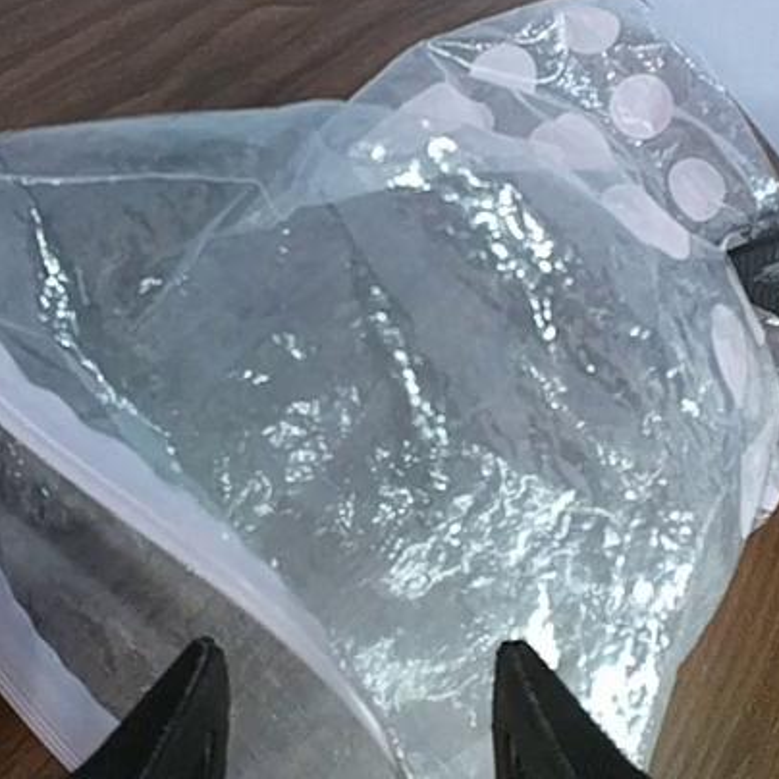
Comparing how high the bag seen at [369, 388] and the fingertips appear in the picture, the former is higher.
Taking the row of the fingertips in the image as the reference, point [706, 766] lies below it.
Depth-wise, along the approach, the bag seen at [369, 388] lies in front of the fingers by 10.9 centimetres.
